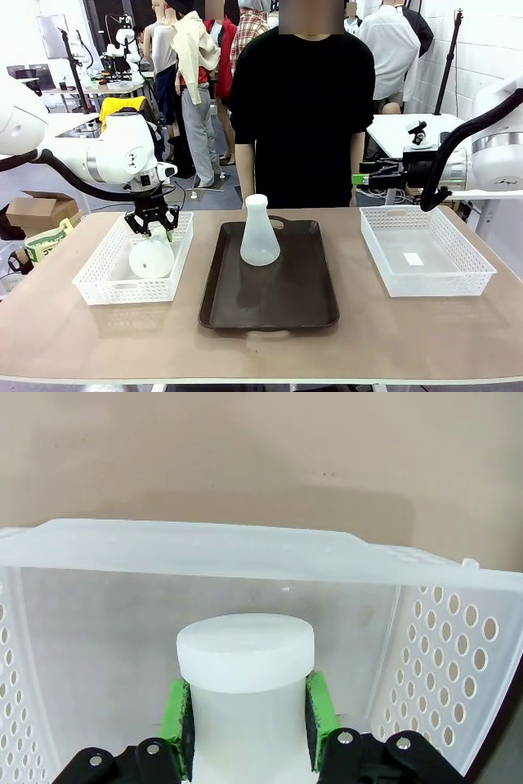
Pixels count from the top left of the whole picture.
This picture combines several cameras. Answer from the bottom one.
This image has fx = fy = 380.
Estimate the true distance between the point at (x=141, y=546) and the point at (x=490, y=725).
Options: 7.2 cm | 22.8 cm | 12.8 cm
12.8 cm
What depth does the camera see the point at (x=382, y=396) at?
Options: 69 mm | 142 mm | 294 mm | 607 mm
142 mm
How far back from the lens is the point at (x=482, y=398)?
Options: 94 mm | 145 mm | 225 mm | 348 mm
145 mm
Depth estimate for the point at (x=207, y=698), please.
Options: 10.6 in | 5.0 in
5.0 in
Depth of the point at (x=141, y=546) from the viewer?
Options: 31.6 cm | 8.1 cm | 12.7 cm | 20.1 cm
8.1 cm
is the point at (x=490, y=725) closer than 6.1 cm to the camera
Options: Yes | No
No
